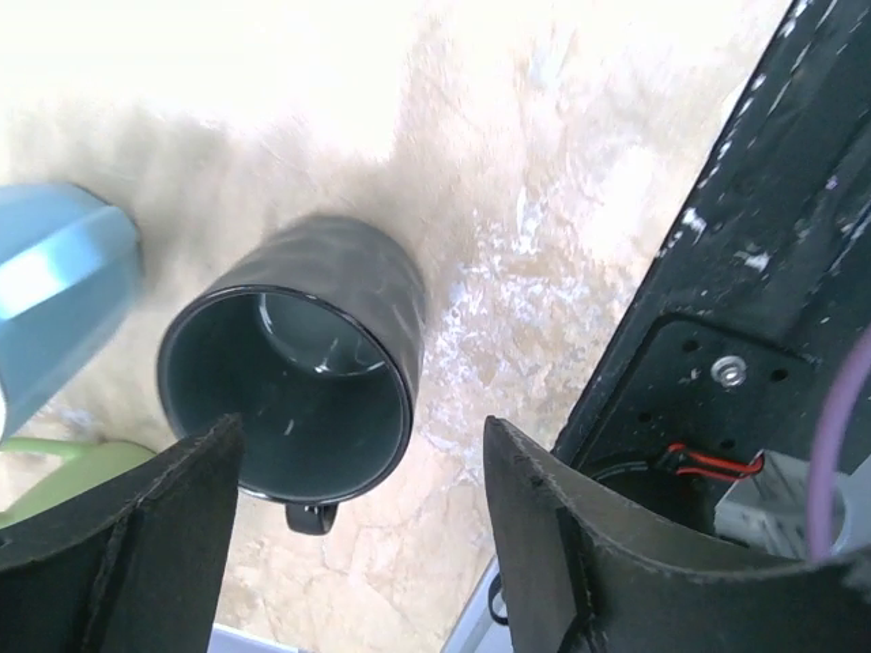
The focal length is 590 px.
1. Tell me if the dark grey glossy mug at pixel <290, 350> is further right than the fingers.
No.
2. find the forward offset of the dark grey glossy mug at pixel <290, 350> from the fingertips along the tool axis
100 millimeters.
